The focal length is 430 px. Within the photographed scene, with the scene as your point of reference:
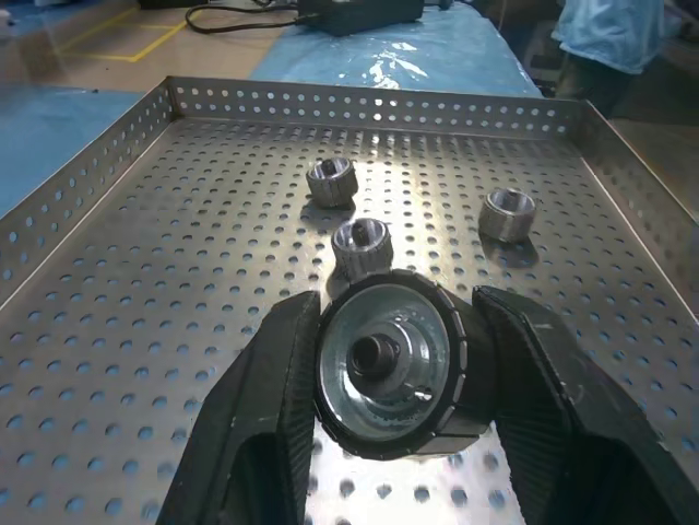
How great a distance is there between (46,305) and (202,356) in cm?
10.5

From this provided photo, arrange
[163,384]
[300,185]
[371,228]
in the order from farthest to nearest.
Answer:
1. [300,185]
2. [371,228]
3. [163,384]

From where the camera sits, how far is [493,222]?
0.294 meters

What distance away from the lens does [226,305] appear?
254 mm

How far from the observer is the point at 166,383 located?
0.702ft

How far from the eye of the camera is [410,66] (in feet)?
1.862

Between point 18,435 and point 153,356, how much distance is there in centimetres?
6.5

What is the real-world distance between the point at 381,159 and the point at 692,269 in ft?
0.788

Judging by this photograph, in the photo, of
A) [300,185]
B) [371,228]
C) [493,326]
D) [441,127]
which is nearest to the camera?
[493,326]

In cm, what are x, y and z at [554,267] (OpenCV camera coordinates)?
(13.2, 0.0, 27.3)

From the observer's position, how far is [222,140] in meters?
0.407

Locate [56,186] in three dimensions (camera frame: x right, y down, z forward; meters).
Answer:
(-0.203, -0.057, 0.292)

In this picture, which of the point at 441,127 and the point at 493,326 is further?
the point at 441,127

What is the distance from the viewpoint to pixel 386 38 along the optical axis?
666mm

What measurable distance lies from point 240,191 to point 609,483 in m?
0.319

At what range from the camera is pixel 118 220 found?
12.22 inches

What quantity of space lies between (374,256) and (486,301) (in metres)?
0.165

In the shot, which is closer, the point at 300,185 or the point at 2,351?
the point at 2,351

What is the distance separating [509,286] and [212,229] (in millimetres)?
204

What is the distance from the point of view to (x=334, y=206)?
0.325m

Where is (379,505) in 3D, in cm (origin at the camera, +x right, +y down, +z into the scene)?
(1.2, 9.6, 17.1)

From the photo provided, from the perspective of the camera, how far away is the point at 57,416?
0.199m

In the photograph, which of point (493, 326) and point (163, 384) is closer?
point (493, 326)
